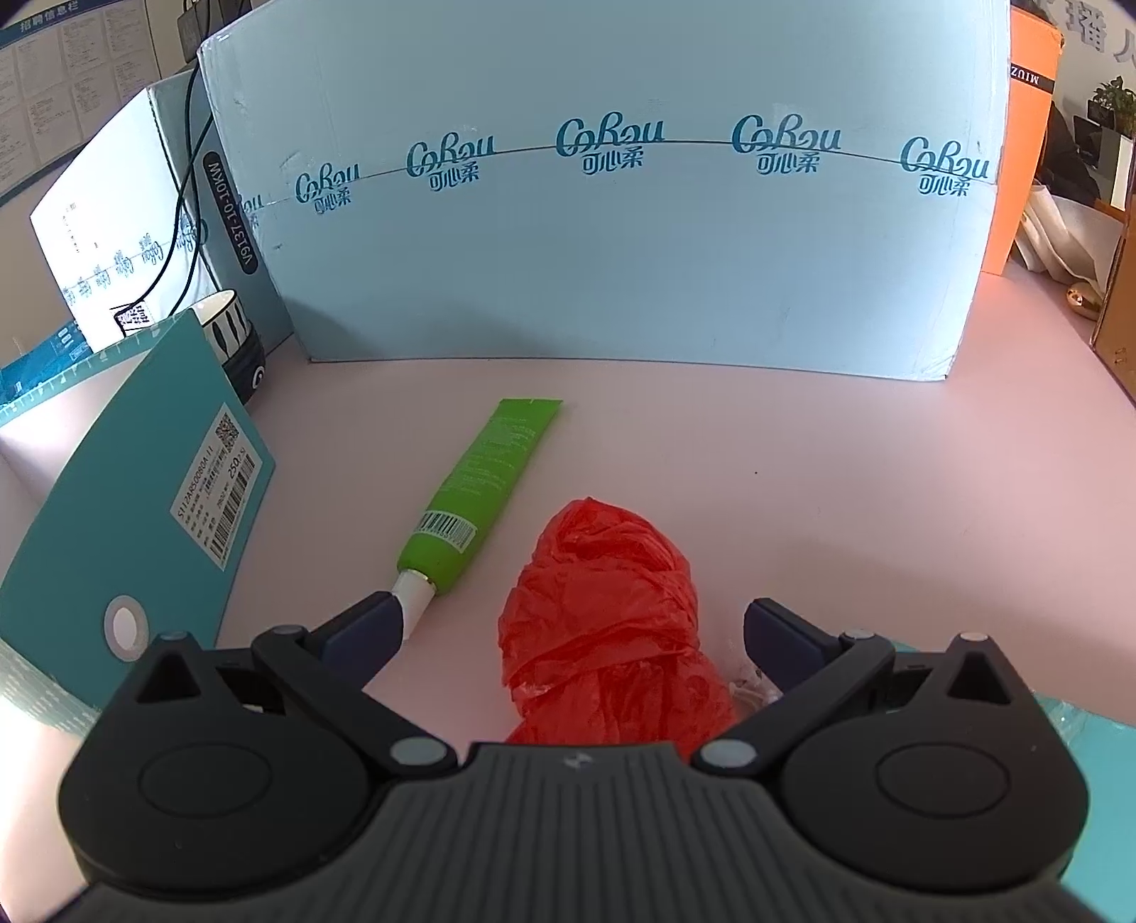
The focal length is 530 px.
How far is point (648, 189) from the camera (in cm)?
23.4
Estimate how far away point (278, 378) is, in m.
0.371
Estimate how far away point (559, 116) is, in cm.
21.5
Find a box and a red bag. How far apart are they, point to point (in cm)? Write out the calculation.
Box: pixel (716, 181), depth ≈ 22.3 cm
Red bag: pixel (597, 626), depth ≈ 13.8 cm
Gap across the image ≈ 19.3 cm
Depth gap = 22.3 − 13.8 = 8.5 cm
Straight-line distance = √(gap across the image² + depth gap²) = √(19.3² + 8.5²) = 21.1 cm
